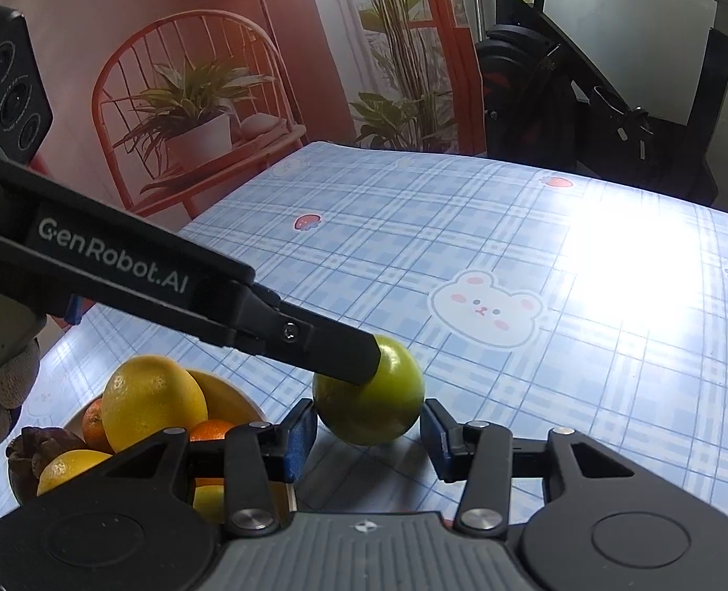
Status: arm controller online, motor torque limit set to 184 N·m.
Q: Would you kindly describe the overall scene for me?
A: A black robotic gripper is positioned around a round green fruit above a table with a pale blue and white plaid covering decorated with a cartoon bear face. A bowl of assorted fruit sits at the lower left. In the background there are leafy plants, a reddish chair and some dark equipment.
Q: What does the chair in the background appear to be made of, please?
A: It appears to be made of painted wood.
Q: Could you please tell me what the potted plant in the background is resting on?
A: The potted plant is resting on a reddish chair with a rounded, spindled back.
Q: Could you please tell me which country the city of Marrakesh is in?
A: Marrakesh is in Morocco.
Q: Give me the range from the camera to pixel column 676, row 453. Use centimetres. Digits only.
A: 11.8
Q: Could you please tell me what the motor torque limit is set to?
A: The motor torque limit is set to 184 N·m.
